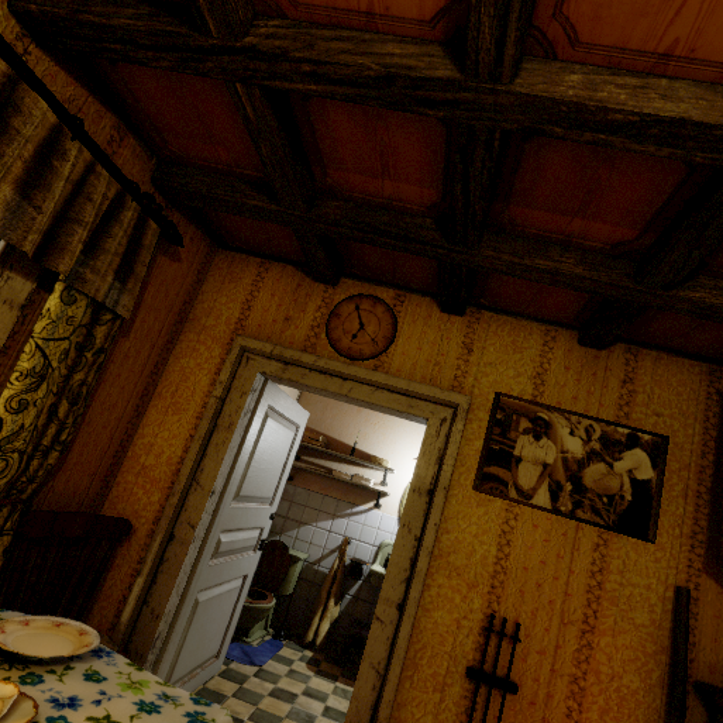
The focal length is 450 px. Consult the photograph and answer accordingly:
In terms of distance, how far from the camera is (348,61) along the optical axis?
1.41 metres

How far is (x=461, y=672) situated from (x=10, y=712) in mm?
1899

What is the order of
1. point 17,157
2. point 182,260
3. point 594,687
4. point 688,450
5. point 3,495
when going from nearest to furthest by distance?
point 17,157, point 3,495, point 594,687, point 688,450, point 182,260

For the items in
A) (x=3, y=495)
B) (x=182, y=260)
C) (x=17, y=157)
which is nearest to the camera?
(x=17, y=157)

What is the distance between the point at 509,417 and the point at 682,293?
3.50 ft

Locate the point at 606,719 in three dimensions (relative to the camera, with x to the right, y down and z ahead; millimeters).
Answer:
(1196, 1745, 2061)

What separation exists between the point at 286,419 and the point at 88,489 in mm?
1366

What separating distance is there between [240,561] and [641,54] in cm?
351

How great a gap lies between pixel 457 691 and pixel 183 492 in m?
1.82

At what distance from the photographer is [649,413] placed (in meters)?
2.49

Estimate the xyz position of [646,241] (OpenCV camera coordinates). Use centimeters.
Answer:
(120, -50, 185)

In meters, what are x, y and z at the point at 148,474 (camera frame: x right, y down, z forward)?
(-1.27, 0.68, 2.76)

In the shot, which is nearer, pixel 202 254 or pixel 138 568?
pixel 138 568

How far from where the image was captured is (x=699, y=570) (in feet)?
7.23

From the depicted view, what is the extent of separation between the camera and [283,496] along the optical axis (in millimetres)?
5242

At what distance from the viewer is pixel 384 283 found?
2968 mm

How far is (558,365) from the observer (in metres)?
2.64

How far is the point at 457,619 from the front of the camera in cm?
229

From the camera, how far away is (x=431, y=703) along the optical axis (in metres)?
2.18

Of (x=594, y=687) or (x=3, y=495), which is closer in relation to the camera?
(x=3, y=495)

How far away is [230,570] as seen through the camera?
3160 mm

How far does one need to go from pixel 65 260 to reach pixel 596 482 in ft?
8.95

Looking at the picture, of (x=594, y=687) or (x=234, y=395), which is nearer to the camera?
(x=594, y=687)
